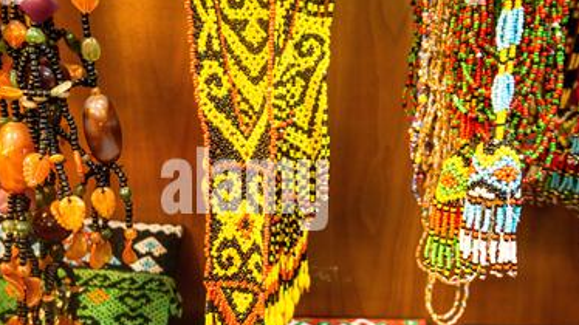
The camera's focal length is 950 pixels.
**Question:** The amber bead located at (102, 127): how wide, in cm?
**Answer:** 1.6 centimetres

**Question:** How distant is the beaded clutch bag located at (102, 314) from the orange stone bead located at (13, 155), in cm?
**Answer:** 17.2 centimetres

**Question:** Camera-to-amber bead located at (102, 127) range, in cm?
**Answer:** 42.3 centimetres

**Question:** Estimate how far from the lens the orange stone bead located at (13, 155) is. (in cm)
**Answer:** 41.6 centimetres

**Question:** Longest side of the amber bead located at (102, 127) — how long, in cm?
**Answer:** 3.2 centimetres

